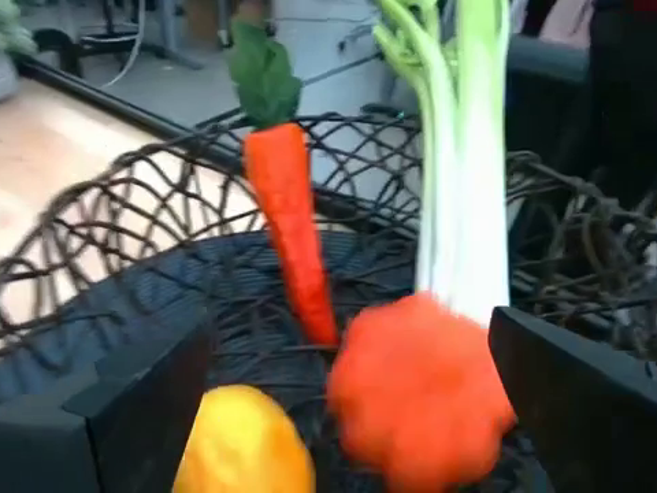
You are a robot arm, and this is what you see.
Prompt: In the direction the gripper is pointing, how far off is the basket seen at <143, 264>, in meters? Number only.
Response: 0.211

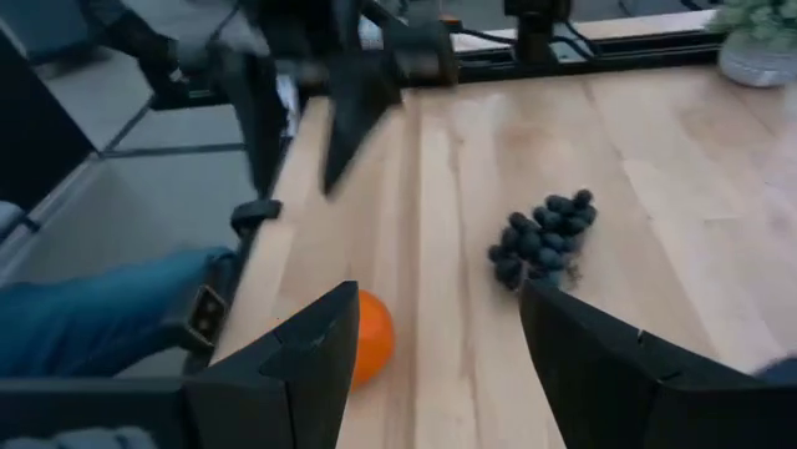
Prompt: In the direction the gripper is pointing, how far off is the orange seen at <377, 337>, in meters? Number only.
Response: 0.154

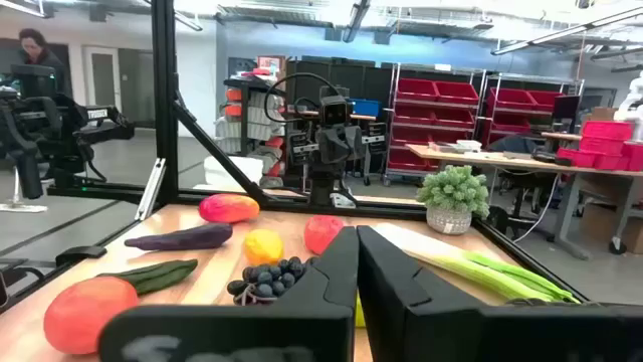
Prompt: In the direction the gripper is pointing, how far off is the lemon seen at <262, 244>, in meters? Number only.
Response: 0.323

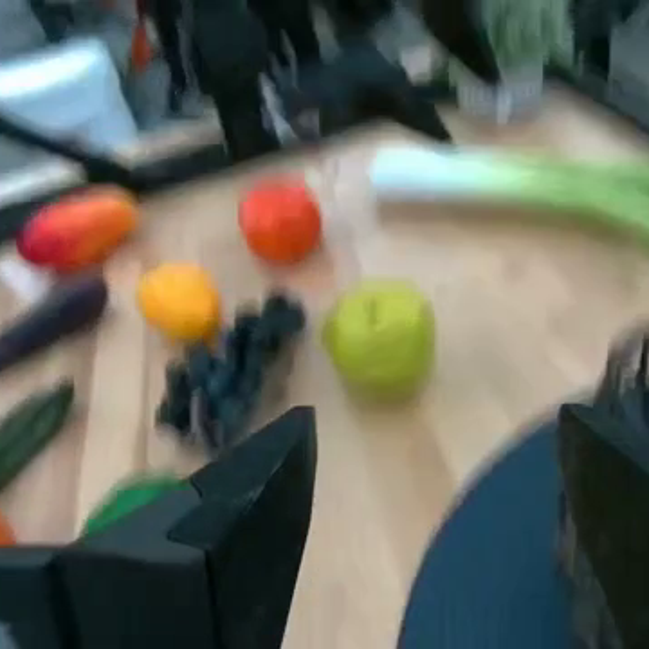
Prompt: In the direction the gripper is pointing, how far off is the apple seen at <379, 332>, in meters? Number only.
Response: 0.237

